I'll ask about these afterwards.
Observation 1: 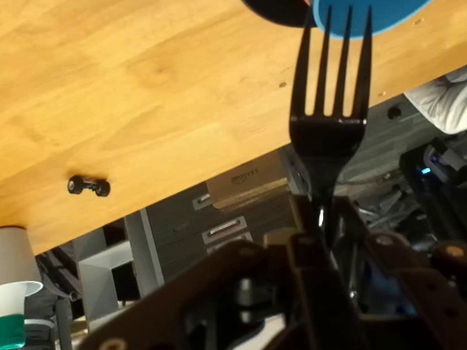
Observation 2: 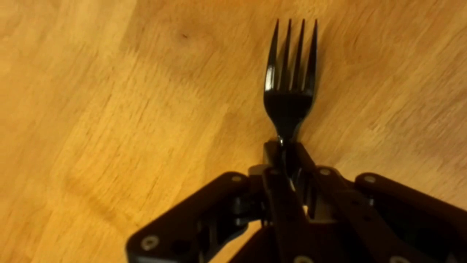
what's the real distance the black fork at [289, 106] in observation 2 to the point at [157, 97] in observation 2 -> The point at [157, 97] in observation 2 lies at a distance from the black fork at [289, 106] in observation 2 of about 8.2 cm.
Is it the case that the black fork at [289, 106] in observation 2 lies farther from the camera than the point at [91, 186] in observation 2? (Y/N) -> N
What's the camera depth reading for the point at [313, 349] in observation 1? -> The distance from the camera to the point at [313, 349] in observation 1 is 7.4 cm.
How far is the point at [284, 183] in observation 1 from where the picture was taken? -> The camera sees the point at [284, 183] in observation 1 at a depth of 196.5 cm.
